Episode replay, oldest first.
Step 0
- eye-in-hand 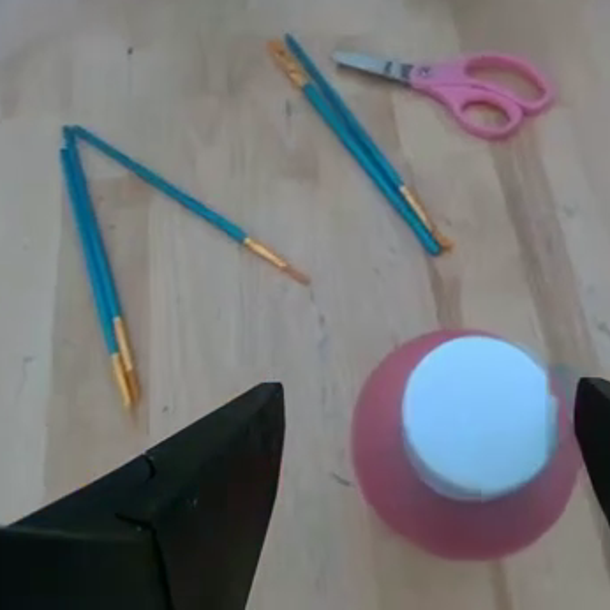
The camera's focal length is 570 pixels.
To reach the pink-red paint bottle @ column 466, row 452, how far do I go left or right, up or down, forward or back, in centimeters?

right: 0.6 centimeters, then down: 0.1 centimeters, then back: 1.6 centimeters

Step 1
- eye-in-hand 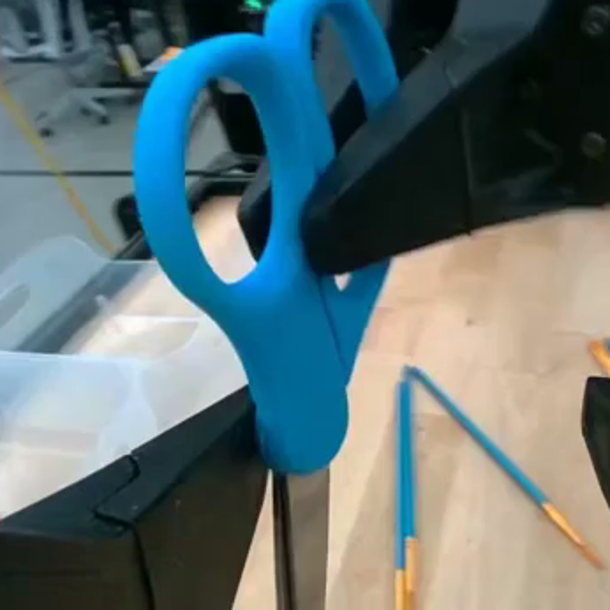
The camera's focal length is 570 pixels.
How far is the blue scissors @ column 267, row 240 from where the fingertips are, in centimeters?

4.3 centimeters

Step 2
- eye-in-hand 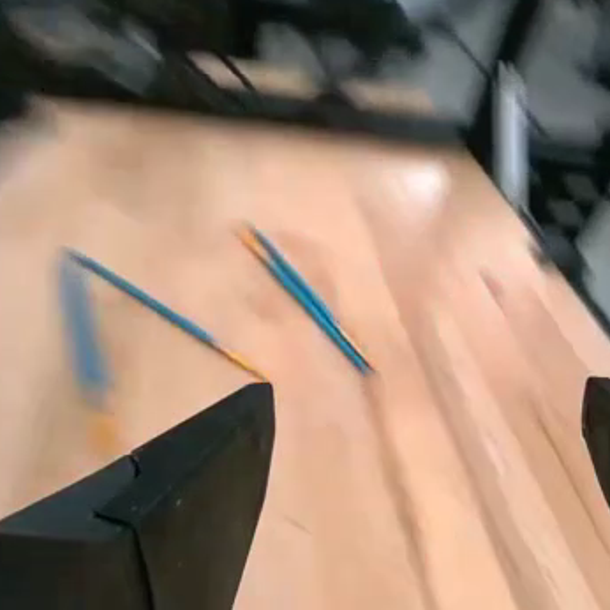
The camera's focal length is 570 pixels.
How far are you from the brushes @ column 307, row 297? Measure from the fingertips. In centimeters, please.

32.4 centimeters

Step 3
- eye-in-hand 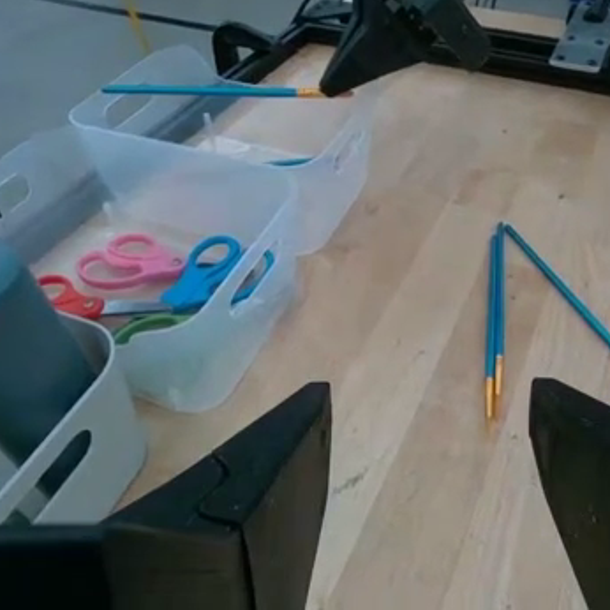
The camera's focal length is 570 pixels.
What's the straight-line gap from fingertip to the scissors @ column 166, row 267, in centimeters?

32.5 centimeters

